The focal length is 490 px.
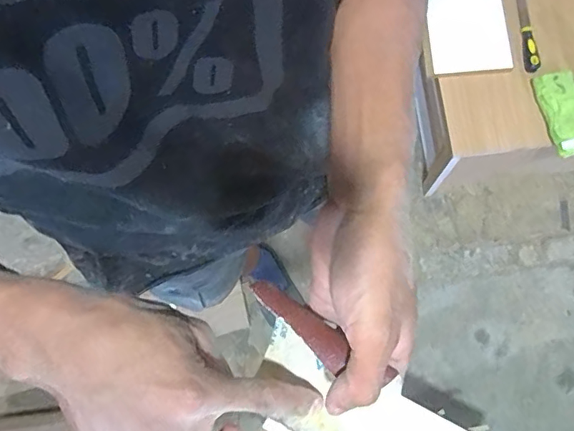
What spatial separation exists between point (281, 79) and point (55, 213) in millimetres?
188

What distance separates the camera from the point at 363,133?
30.2 centimetres

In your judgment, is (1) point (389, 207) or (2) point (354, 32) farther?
(2) point (354, 32)

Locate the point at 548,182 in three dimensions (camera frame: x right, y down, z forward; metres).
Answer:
(0.760, -0.095, 1.324)

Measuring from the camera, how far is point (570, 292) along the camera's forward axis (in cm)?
129.0

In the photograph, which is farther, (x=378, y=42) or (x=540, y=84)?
(x=540, y=84)

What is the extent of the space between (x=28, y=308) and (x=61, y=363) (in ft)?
0.118

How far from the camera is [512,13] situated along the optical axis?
97.7cm

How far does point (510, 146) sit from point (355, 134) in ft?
2.555

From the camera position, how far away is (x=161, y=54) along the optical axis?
0.254 m

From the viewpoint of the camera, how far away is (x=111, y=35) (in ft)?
0.775

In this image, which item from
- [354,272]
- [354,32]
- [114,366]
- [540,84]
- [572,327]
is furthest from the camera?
[572,327]

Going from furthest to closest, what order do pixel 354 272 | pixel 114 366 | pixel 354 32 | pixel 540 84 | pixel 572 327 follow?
1. pixel 572 327
2. pixel 540 84
3. pixel 354 32
4. pixel 114 366
5. pixel 354 272

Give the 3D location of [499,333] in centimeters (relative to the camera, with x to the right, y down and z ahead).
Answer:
(58.8, 32.3, 131.5)

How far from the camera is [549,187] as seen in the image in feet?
4.351

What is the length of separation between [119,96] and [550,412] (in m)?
1.377

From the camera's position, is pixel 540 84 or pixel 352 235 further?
pixel 540 84

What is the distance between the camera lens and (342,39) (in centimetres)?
34.5

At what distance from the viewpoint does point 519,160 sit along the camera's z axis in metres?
1.335

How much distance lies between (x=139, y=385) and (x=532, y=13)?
3.548 feet

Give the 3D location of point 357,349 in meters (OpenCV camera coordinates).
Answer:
(0.038, 0.070, 0.262)

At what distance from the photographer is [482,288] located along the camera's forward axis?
1353 millimetres

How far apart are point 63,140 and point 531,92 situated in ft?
3.140
